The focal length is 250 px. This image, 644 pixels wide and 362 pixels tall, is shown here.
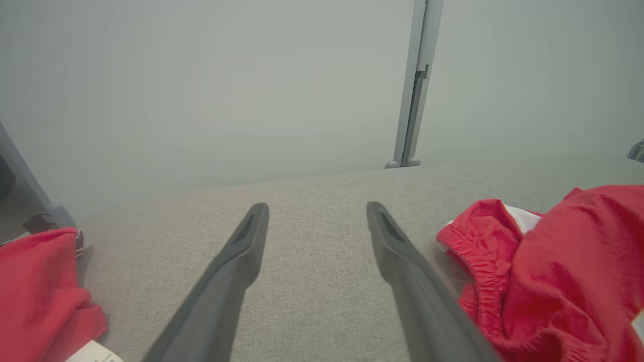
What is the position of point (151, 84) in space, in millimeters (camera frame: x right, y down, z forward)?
(-375, -237, 531)

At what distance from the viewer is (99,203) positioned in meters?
0.642

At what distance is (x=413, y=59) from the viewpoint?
61.9 cm

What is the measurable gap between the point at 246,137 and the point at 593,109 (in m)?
1.114

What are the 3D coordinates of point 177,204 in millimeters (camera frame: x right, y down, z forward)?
(-221, 20, 374)

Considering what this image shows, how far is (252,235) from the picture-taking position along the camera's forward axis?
0.083 metres

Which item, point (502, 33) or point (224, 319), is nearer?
point (224, 319)

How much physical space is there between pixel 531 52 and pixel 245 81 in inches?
30.16

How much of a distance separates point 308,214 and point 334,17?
1.543 ft

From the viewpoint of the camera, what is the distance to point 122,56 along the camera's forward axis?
49.4cm

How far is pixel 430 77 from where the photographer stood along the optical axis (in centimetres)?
65.1

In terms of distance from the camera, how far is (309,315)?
20.6 centimetres

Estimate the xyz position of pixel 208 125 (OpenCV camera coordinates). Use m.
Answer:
(-0.278, -0.161, 0.599)

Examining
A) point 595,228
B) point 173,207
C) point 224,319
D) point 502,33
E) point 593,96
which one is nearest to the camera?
point 224,319

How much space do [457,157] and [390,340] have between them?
29.59 inches

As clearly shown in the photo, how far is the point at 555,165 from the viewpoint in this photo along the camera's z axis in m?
0.443

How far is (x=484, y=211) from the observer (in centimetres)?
25.3

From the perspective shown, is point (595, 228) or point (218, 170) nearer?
point (595, 228)

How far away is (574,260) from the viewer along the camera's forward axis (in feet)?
0.581

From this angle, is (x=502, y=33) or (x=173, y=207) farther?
(x=502, y=33)

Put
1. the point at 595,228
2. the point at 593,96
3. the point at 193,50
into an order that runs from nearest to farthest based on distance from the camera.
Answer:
the point at 595,228
the point at 193,50
the point at 593,96

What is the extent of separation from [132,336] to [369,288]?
0.203 meters

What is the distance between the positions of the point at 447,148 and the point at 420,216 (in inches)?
22.25
